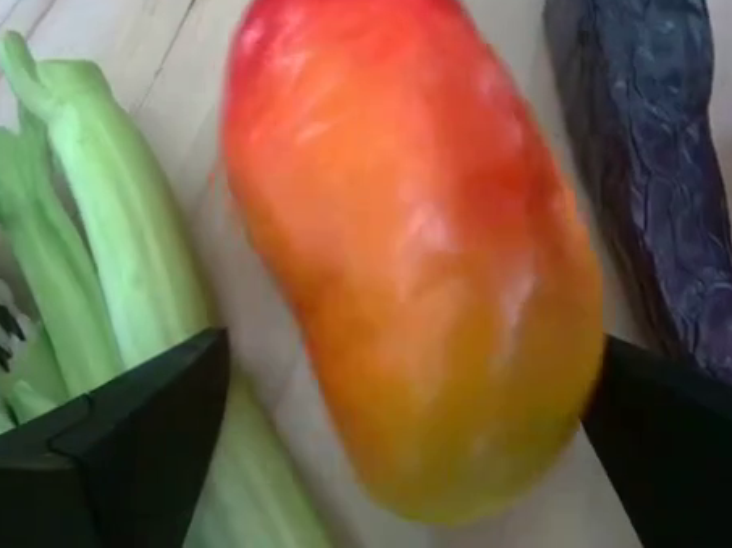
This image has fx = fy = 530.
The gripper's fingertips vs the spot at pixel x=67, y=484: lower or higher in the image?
In the image, the gripper's fingertips appear higher than the spot at pixel x=67, y=484.

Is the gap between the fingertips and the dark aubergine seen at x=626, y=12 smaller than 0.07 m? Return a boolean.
False

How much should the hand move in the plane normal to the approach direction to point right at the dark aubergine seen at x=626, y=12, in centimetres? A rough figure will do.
The gripper should go 5 cm to the right and 7 cm up.

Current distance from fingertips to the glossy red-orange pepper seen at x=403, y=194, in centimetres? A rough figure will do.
It's 4 cm.

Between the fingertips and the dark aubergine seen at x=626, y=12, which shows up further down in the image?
In the image, the fingertips appear further down.

